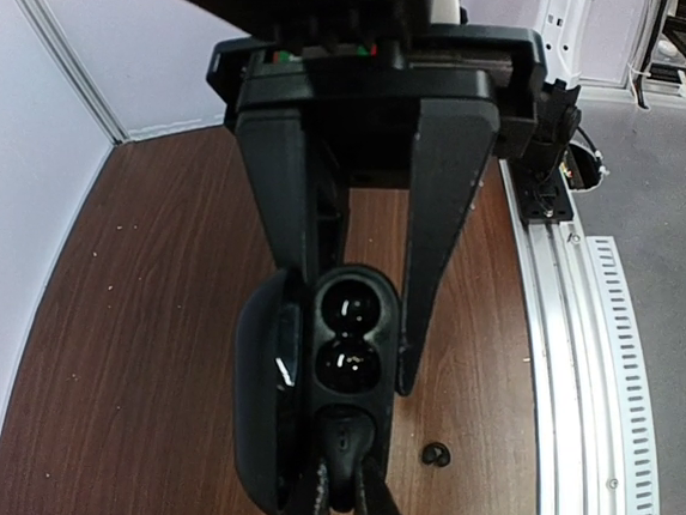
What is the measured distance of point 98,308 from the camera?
1.632 ft

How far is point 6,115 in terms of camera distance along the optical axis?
1.566 ft

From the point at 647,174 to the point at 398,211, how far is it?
0.372 m

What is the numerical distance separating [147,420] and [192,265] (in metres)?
0.208

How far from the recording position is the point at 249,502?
1.105ft

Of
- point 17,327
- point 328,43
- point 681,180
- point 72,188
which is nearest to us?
point 328,43

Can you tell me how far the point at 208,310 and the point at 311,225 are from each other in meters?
0.398

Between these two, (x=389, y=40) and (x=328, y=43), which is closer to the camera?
(x=328, y=43)

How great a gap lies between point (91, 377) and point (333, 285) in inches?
19.45

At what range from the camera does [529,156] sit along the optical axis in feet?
1.492

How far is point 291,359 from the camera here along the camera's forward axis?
0.090 metres

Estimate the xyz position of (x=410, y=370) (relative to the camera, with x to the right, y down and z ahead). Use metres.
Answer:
(0.017, 0.029, 0.100)

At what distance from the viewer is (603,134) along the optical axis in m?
0.505

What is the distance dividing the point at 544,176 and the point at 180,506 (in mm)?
570

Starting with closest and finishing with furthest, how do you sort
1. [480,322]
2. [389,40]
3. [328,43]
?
1. [328,43]
2. [389,40]
3. [480,322]

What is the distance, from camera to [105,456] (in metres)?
0.379

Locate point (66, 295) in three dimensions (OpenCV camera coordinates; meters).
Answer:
(-0.430, 0.057, 0.524)

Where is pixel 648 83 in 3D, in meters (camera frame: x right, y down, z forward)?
(0.567, -0.326, 0.555)

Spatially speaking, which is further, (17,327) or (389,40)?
(17,327)

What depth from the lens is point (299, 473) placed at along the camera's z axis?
0.088 m

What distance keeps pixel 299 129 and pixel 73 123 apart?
2.538 ft

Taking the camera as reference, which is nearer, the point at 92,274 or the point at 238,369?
the point at 238,369

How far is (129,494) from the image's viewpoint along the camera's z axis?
1.155ft
